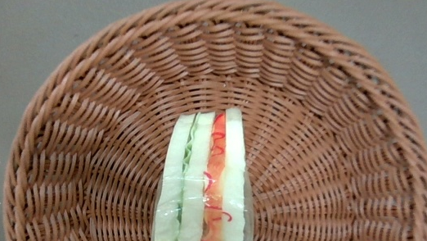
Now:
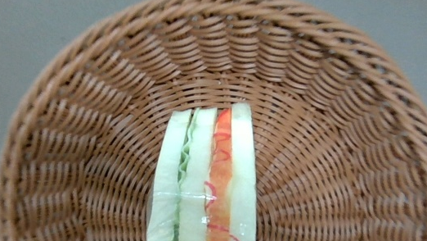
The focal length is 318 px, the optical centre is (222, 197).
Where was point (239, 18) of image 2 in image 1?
[246, 26]
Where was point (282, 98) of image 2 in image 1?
[283, 103]
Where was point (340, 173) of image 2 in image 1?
[334, 175]
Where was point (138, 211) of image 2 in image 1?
[141, 203]
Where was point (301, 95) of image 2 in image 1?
[300, 101]
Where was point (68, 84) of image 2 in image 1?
[82, 79]
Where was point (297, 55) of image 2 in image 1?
[299, 63]
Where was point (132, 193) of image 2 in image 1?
[136, 186]
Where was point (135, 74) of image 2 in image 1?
[145, 73]
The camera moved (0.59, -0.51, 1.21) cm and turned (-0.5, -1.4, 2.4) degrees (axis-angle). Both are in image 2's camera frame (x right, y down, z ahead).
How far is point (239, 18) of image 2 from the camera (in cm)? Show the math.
Same point in image 1: (246, 26)
Lens distortion: small
Without the rotation = (246, 26) rotated by (0.5, 1.4, -2.4) degrees = (247, 21)
Parallax in x = 247 - 239 = 8 px, too small to triangulate
Estimated depth: about 18.2 cm
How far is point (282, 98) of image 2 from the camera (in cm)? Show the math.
Same point in image 1: (283, 103)
Lens distortion: small
Without the rotation = (283, 103) rotated by (0.5, 1.4, -2.4) degrees = (287, 97)
Parallax in x = 287 - 282 = 5 px, too small to triangulate
Estimated depth: about 22.7 cm
